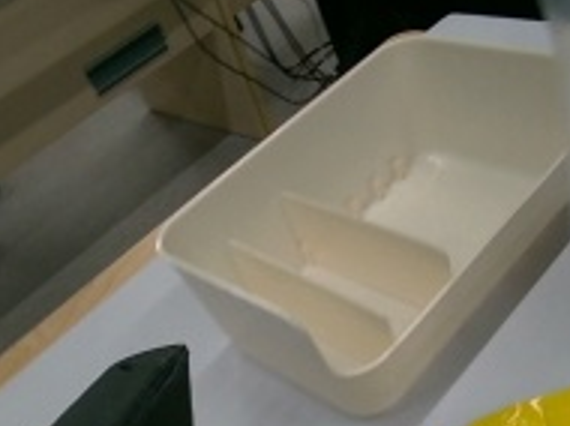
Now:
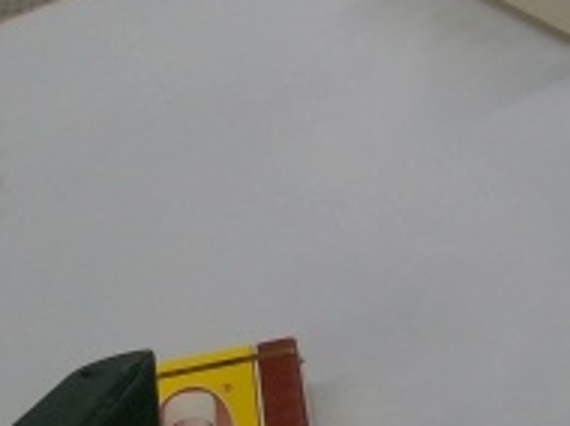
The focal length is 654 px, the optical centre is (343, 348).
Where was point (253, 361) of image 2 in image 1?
out of view
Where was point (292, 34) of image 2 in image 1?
out of view
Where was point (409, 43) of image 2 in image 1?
out of view
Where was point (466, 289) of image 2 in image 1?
out of view
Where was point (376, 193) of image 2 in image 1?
out of view
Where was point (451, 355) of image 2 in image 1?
out of view
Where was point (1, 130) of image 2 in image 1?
out of view
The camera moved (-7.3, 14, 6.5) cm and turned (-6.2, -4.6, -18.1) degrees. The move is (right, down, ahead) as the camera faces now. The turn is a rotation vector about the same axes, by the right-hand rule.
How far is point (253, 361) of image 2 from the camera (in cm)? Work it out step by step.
Match in image 1: out of view, so can't triangulate
Depth ≈ 17.0 cm
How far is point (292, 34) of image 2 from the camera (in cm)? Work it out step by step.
Match in image 1: out of view, so can't triangulate
Depth ≈ 32.8 cm
